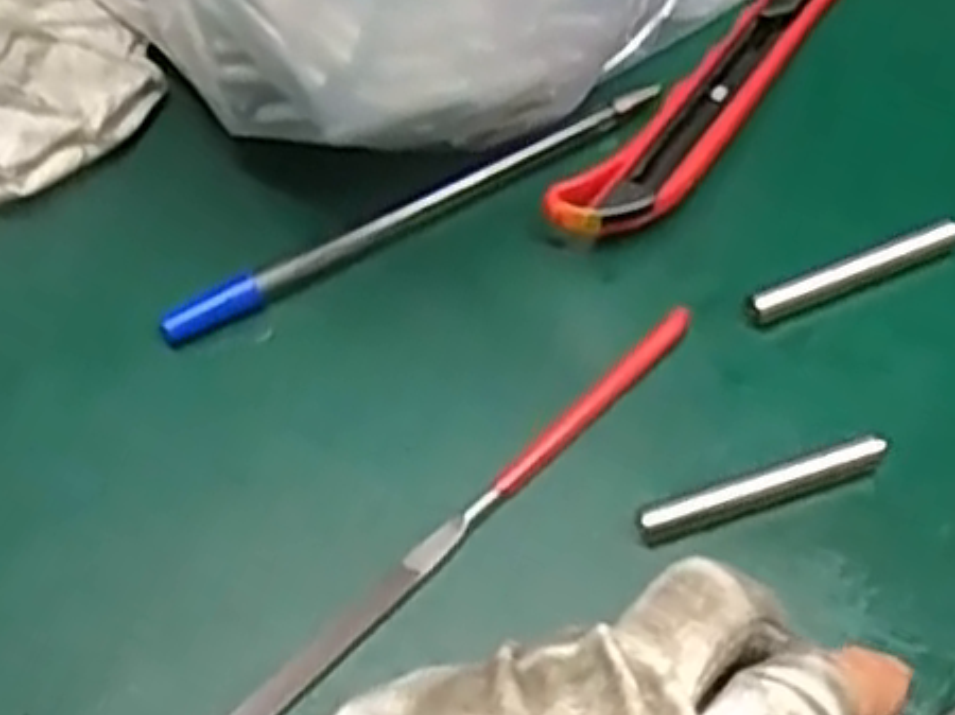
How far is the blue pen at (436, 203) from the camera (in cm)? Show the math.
Opposite edges: (162, 336), (662, 86)
True size across the line of sight ≈ 14.1 cm
Size in the image = √((662 − 162)² + (336 − 86)²) = 559 px
Focal length ≈ 1450 px
Depth = focal length × true size ÷ size in the image = 1450 × 14.1 ÷ 559 = 36.6 cm
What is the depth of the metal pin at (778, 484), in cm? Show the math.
Opposite edges: (638, 529), (888, 449)
True size across the line of sight ≈ 5.9 cm
Size in the image = √((888 − 638)² + (529 − 449)²) = 262 px
Depth = focal length × true size ÷ size in the image = 1450 × 5.9 ÷ 262 = 32.7 cm
